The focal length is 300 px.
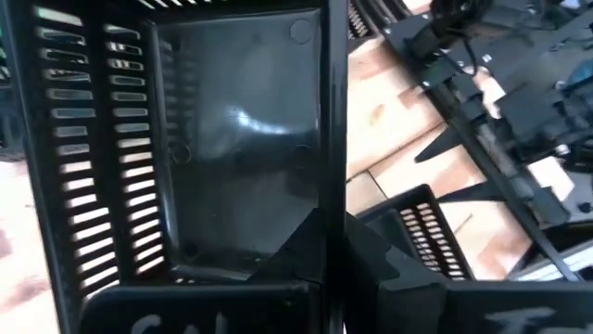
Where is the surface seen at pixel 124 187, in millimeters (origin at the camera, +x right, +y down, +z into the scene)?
(-96, 10, 164)

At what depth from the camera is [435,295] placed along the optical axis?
0.039 metres

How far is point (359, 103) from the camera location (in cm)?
45.4

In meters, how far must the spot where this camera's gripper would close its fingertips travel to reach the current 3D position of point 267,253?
0.075

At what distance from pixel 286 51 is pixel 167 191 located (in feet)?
0.362

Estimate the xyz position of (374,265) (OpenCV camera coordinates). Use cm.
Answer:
(1.6, 2.1, 6.5)

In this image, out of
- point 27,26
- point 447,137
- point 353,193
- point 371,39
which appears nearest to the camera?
point 27,26

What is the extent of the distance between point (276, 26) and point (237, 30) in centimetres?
2.3

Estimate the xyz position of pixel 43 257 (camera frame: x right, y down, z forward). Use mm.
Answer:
(-232, 79, 269)

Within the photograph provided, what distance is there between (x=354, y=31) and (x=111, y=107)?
1.295ft

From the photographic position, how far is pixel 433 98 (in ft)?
1.652

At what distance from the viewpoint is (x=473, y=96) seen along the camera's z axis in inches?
12.72

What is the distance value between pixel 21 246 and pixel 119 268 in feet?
0.615

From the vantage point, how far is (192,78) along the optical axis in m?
0.174

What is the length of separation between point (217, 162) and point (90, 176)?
0.063 meters

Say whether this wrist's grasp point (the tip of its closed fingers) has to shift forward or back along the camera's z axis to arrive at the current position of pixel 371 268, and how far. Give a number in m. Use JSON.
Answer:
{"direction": "back", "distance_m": 0.046}

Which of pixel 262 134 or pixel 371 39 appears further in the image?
pixel 371 39

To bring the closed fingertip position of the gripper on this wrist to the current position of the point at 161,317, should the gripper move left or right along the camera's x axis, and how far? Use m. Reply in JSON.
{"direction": "left", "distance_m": 0.027}

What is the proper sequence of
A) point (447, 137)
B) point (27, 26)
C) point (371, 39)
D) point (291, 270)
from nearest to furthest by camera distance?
point (291, 270), point (27, 26), point (447, 137), point (371, 39)

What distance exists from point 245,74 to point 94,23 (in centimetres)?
7.9

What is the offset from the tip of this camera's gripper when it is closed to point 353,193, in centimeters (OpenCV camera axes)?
(6.3, 1.2, 29.2)

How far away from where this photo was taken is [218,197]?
17.8 cm

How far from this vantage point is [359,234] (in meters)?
0.082

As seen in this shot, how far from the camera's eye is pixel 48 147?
5.19 inches

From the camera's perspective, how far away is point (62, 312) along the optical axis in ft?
0.440

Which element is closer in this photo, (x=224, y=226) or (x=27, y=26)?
(x=27, y=26)
